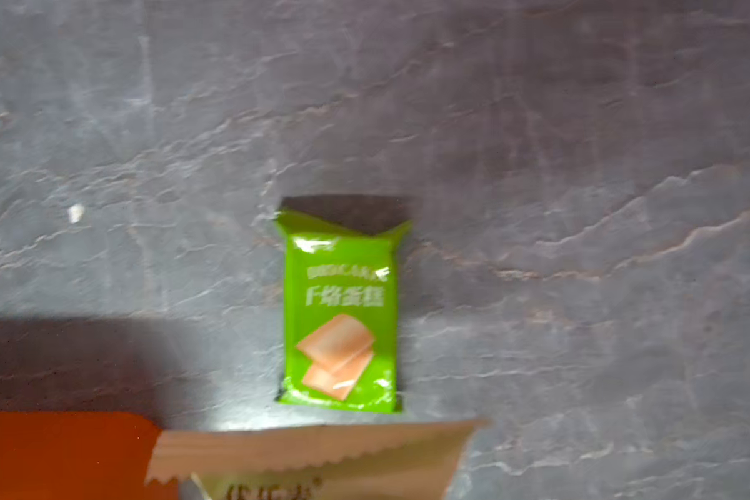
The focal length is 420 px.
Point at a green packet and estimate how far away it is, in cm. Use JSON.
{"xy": [342, 271], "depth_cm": 15.6}
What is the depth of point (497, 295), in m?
0.168
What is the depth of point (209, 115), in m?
0.162
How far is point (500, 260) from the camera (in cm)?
16.5
